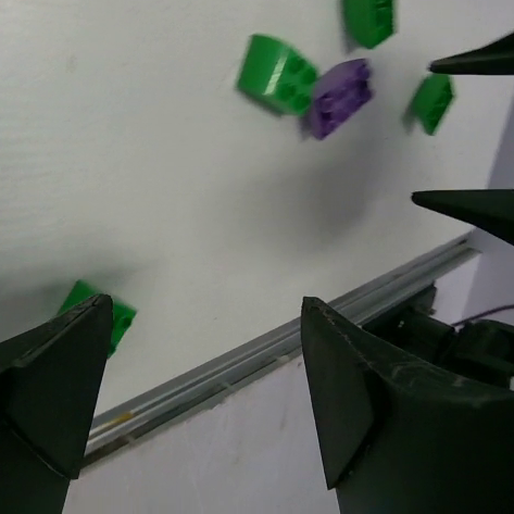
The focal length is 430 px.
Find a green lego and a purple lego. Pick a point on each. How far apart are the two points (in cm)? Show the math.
Green lego: pixel (277, 76), depth ≈ 25.0 cm
Purple lego: pixel (340, 90), depth ≈ 29.5 cm
Gap in the image plane ≈ 5.1 cm
Depth gap = 29.5 - 25.0 = 4.5 cm
Total distance = √(gap in the image plane² + depth gap²) = √(5.1² + 4.5²) = 6.8 cm
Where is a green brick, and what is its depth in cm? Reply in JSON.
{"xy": [370, 11], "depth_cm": 28.3}
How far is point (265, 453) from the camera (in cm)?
43.4
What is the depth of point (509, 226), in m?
0.26
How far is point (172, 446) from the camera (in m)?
0.32
